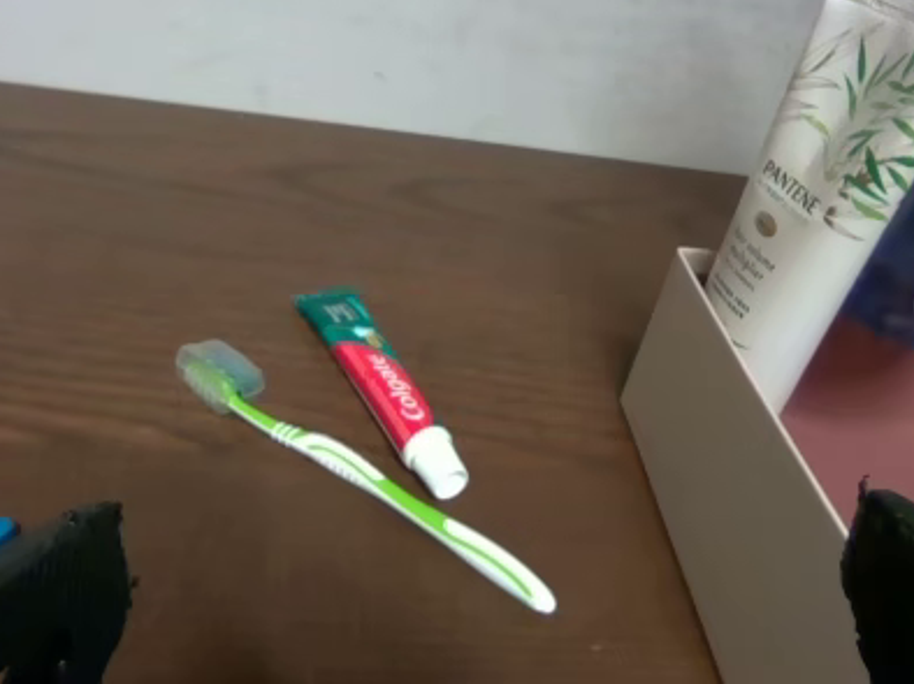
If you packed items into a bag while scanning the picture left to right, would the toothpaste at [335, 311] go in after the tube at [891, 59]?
no
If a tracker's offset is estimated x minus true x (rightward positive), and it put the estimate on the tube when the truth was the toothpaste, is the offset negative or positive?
positive
